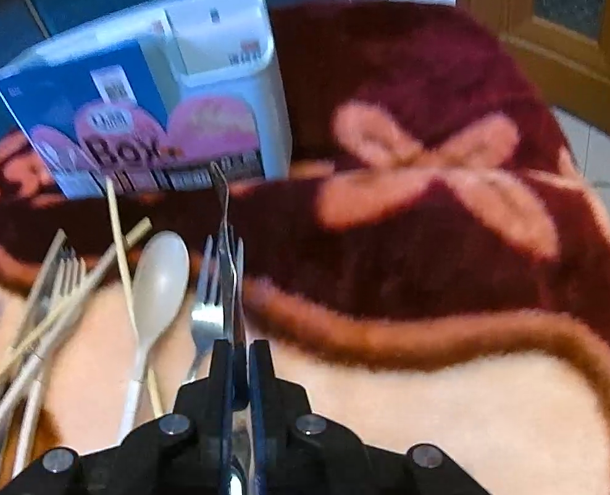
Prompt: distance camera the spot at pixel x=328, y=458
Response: approximately 6.5 centimetres

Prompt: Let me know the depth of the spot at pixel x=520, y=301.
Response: approximately 16.3 centimetres

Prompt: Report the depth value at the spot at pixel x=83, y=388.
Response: approximately 16.1 centimetres

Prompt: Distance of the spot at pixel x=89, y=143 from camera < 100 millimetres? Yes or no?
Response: no

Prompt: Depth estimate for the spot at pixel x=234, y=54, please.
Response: approximately 22.2 centimetres

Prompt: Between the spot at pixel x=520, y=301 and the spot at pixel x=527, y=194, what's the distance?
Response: approximately 7.2 centimetres

